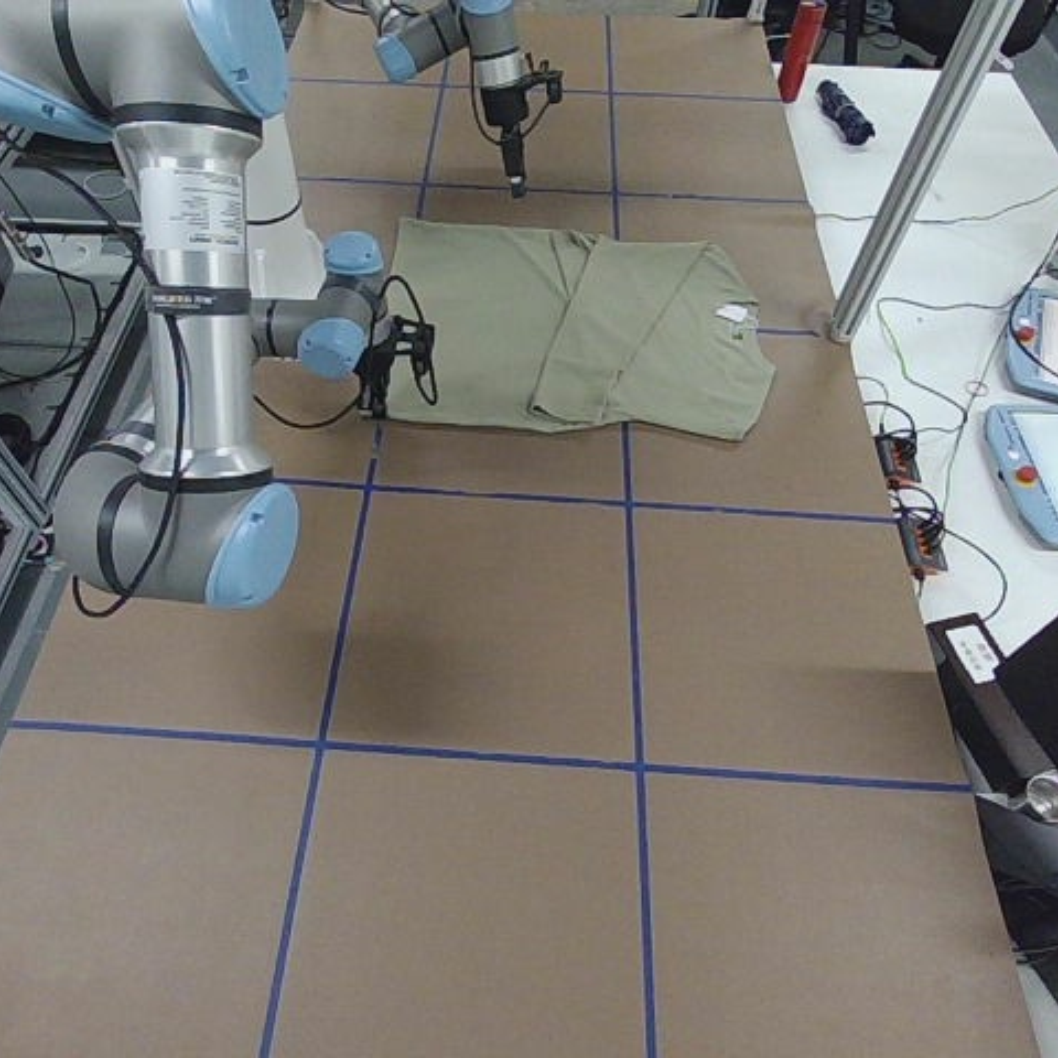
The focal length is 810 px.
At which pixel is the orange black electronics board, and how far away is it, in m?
(922, 530), 1.284 m
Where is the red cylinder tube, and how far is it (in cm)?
(805, 34), 197.8 cm
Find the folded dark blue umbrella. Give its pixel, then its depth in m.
(856, 128), 1.967 m
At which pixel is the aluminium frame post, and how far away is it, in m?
(981, 38), 1.016 m
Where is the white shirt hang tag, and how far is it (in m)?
(730, 311), 1.473 m
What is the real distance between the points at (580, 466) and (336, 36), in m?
1.48
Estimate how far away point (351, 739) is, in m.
1.03
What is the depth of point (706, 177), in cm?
172.7
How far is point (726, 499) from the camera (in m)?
1.24
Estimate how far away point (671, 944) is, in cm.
89.3
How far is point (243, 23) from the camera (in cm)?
61.5
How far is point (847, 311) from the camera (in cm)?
137.6
